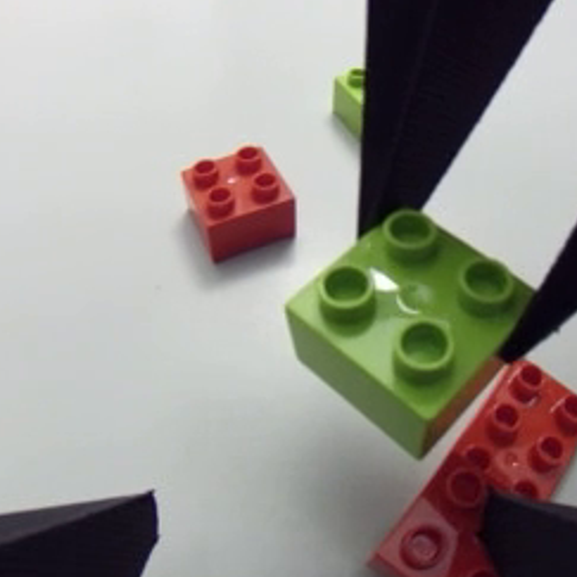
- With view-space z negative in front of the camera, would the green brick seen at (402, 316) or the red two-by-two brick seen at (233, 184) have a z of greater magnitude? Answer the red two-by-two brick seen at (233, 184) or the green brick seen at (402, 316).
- The red two-by-two brick.
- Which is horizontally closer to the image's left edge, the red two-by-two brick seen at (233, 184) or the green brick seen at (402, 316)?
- The red two-by-two brick.
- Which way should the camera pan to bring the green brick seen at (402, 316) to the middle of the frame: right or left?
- Right.
